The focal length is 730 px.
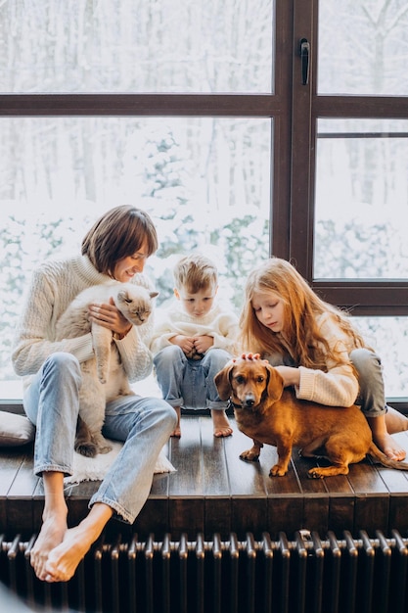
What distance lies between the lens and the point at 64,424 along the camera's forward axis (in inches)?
79.9

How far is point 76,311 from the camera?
2.25 metres

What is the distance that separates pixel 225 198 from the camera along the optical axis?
8.98 feet

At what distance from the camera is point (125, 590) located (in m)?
2.14

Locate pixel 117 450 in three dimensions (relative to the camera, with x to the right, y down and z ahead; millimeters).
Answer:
(-269, 450, 2273)

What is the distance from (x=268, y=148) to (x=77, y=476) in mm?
1364

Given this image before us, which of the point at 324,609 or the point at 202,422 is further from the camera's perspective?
the point at 202,422

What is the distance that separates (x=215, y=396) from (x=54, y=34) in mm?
1404

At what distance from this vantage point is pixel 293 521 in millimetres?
2092

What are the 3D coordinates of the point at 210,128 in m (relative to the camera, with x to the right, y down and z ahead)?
(0.03, -0.65, 2.69)

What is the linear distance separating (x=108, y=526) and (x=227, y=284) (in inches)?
42.3

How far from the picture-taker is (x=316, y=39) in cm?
262

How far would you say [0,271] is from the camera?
274cm

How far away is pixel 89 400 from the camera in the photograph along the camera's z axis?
7.20ft

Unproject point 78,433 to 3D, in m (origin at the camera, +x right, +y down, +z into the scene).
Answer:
(-0.39, 0.39, 2.25)

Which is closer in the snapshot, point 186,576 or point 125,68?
point 186,576

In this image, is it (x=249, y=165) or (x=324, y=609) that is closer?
(x=324, y=609)

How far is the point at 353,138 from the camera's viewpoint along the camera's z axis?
2703 millimetres

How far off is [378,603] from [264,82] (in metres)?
1.79

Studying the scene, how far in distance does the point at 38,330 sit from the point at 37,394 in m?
0.21

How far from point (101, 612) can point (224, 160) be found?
160 cm
